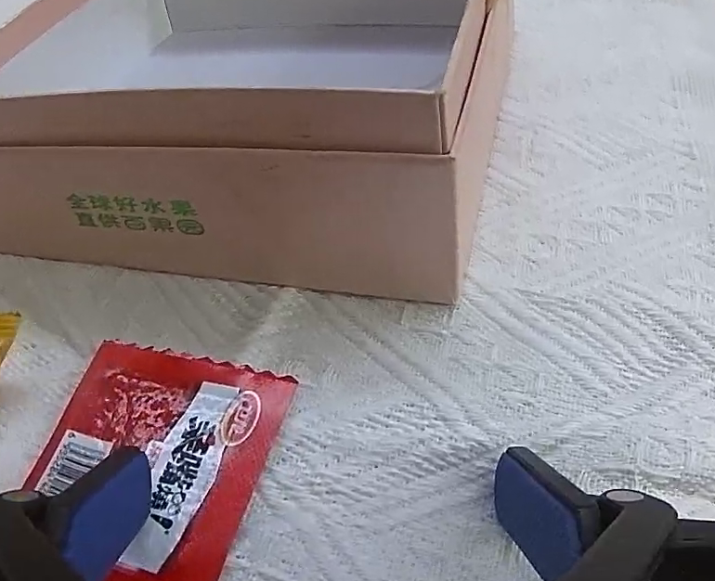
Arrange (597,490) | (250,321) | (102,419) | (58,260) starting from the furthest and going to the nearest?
(58,260)
(250,321)
(102,419)
(597,490)

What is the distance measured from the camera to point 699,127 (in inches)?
9.51

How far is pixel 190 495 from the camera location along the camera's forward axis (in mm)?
149

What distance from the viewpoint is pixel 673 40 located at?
29.8 cm

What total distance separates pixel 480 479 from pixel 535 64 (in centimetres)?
20.5

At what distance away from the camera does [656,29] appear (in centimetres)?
30.8

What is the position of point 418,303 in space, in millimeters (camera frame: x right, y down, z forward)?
(17, 3, 192)

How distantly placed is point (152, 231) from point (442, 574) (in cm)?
13.2

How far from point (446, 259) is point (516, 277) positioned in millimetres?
27

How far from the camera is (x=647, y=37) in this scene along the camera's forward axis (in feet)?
0.986

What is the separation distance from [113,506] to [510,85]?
0.769ft

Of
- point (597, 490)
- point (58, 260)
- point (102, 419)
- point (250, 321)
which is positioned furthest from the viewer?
point (58, 260)

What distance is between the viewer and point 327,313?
0.193 m

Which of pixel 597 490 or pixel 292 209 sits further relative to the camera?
pixel 292 209

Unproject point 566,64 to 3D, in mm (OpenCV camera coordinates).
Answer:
(94, -100, 286)

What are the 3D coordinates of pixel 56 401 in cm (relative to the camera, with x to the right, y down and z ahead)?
(-8.5, 3.1, 18.0)

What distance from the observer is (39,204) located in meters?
0.210

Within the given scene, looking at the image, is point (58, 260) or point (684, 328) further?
point (58, 260)

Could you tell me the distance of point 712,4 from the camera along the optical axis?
0.330 metres

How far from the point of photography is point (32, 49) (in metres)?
0.258

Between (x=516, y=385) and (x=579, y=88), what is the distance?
0.158 m

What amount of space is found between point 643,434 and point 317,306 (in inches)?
3.75
